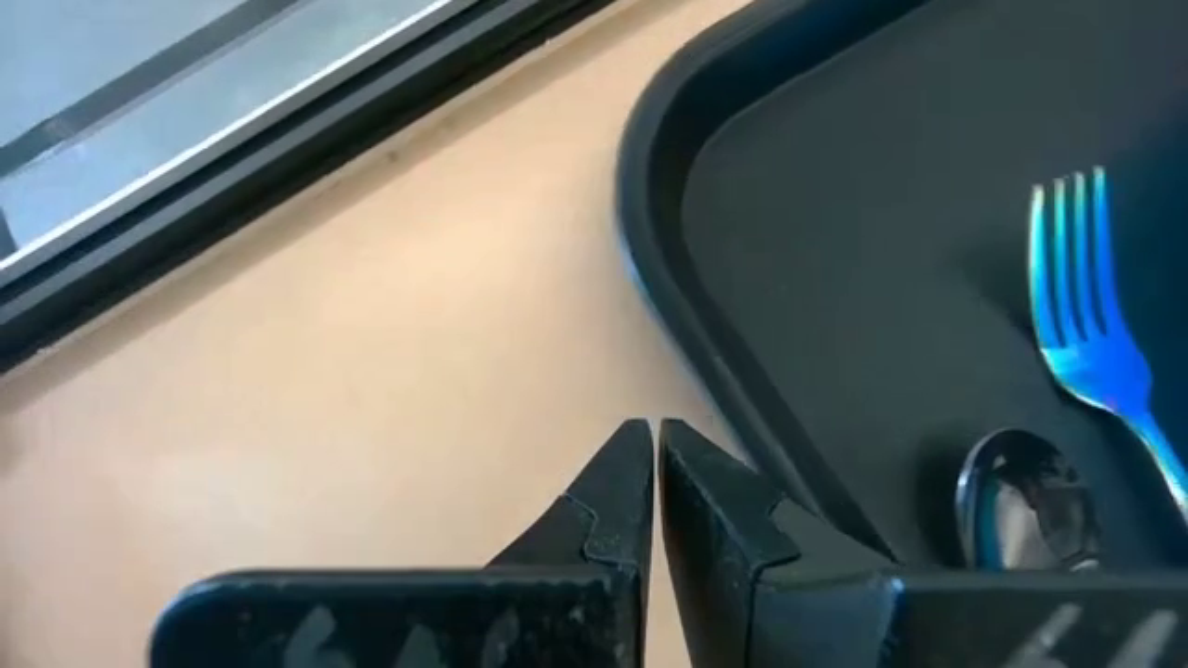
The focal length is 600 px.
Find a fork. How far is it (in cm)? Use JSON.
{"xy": [1099, 368], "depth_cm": 17.0}
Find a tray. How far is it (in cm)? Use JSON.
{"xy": [851, 128], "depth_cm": 19.6}
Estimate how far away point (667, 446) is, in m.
0.09
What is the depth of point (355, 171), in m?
0.20
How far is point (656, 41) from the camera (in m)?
0.21
